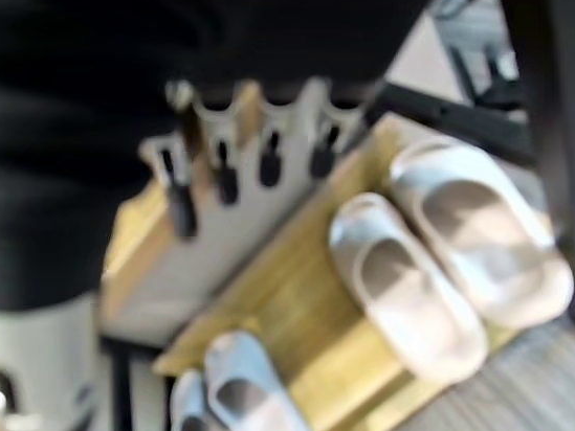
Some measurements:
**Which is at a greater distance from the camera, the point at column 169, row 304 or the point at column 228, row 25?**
point at column 169, row 304

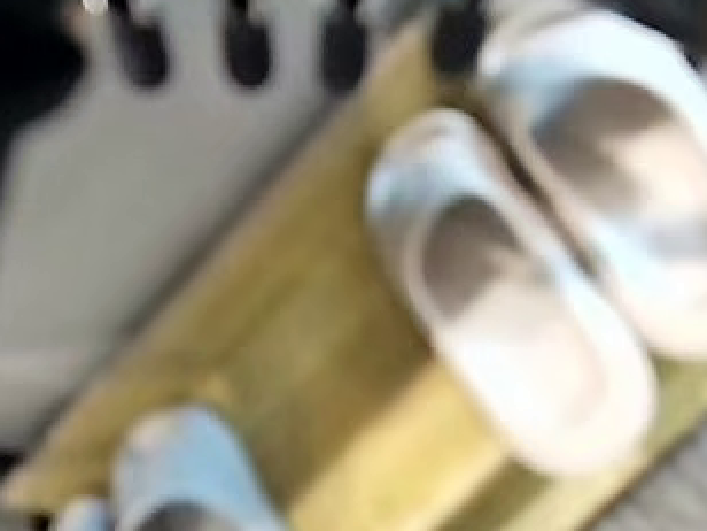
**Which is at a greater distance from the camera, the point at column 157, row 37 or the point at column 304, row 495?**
point at column 304, row 495

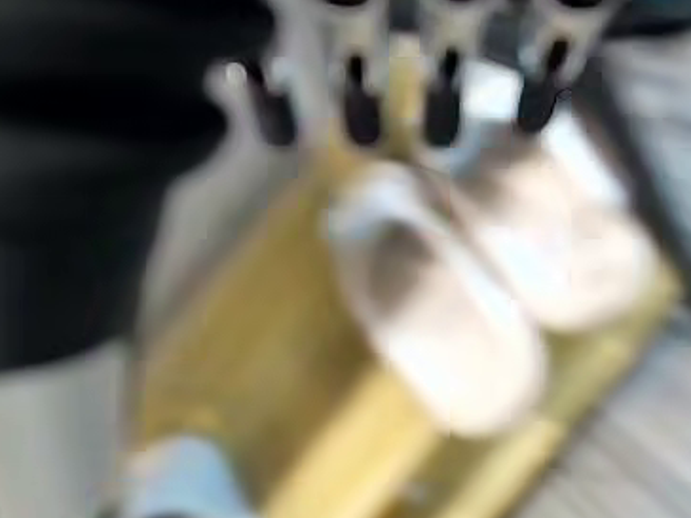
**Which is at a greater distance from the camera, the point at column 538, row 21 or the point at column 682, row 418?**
point at column 682, row 418

